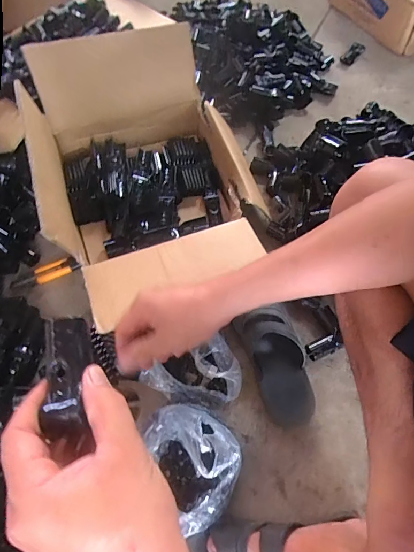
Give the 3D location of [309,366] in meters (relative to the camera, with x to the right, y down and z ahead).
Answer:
(0.190, 0.166, 0.693)

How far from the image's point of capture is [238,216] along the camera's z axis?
0.705 metres

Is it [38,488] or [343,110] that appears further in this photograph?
[343,110]

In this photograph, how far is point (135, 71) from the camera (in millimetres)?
760

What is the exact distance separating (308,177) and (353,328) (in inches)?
15.97

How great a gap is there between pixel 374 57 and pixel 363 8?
18.4cm

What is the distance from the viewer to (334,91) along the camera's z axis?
1012 millimetres

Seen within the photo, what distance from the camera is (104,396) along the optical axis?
25.1 centimetres

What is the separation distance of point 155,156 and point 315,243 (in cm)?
55.6

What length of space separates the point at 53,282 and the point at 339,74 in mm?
930

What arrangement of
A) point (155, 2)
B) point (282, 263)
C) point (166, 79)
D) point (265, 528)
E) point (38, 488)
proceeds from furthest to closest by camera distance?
point (155, 2), point (166, 79), point (265, 528), point (282, 263), point (38, 488)

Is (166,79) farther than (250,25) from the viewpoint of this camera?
No

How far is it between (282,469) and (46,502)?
0.506m

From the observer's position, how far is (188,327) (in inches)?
14.70

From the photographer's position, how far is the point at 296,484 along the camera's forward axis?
60.8 centimetres

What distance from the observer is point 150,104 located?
80.7cm

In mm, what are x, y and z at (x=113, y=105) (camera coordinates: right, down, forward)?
(-195, -357, 788)

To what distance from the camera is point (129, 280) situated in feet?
2.034

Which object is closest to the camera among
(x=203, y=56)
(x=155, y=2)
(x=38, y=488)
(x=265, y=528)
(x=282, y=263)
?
(x=38, y=488)

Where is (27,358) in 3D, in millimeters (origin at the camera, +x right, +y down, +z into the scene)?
(-325, 149, 682)

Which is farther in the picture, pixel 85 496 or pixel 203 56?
pixel 203 56

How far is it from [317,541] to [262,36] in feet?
3.863

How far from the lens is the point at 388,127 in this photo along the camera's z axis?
733 millimetres
